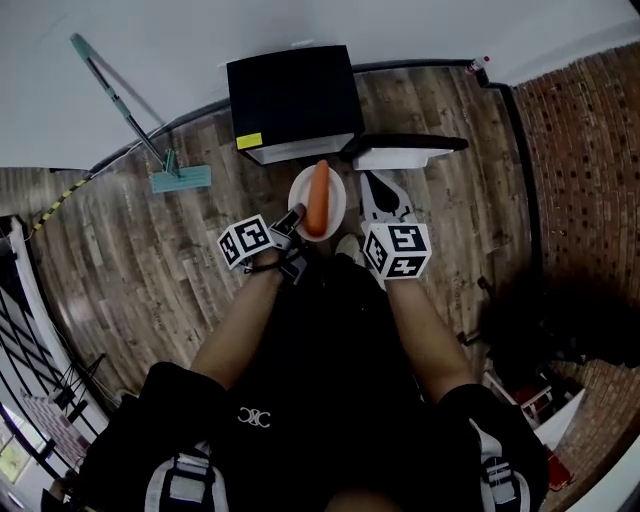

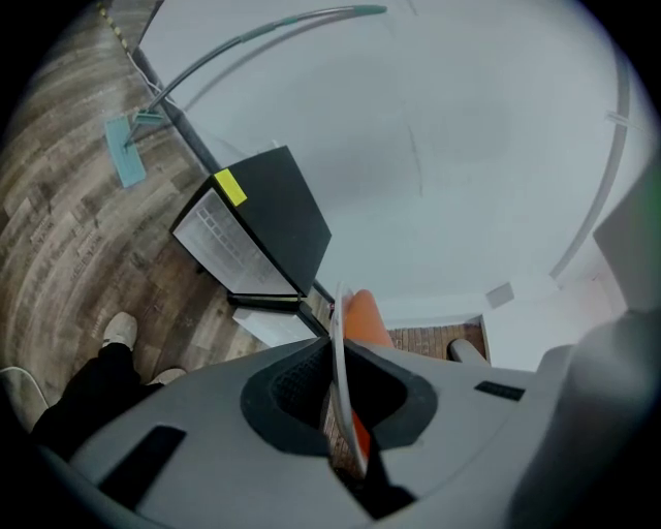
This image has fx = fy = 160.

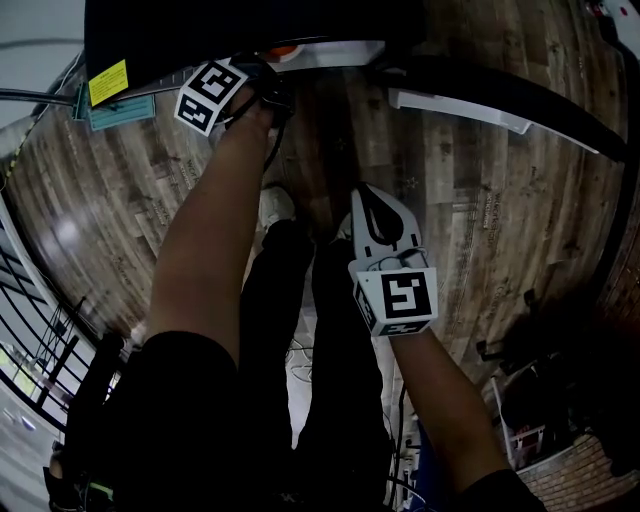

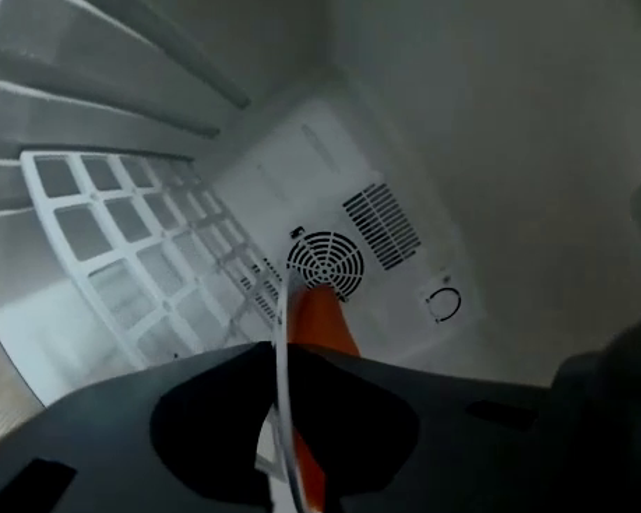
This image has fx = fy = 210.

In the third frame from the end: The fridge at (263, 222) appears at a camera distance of 37.4 cm.
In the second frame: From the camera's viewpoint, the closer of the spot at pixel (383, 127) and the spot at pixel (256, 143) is the spot at pixel (383, 127).
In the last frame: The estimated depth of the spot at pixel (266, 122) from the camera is 18.3 cm.
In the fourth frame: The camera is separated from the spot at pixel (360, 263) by 23.5 cm.
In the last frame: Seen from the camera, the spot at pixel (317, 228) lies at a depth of 22.1 cm.
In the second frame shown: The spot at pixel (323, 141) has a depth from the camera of 47.6 cm.
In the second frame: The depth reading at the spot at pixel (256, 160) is 36.2 cm.
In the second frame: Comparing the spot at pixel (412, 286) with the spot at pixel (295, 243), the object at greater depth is the spot at pixel (412, 286).
